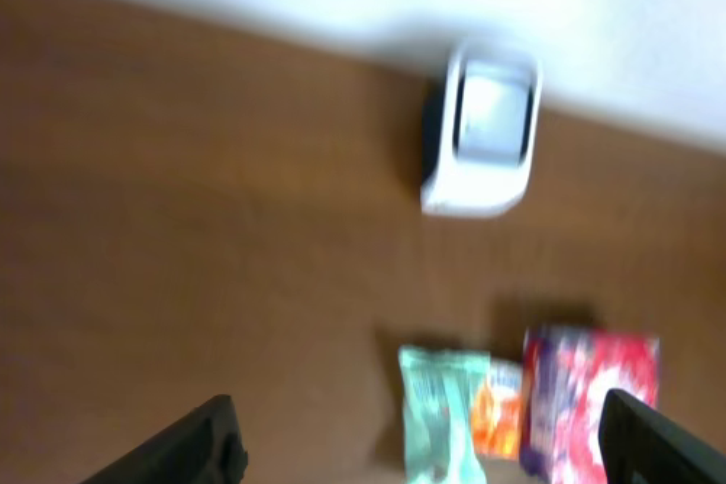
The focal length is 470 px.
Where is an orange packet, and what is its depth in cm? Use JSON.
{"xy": [497, 402], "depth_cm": 38.8}
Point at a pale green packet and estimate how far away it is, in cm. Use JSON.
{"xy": [442, 374], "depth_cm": 38.1}
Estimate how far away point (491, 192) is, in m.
0.400
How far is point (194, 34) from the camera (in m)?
0.357
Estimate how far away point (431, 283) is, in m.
0.411
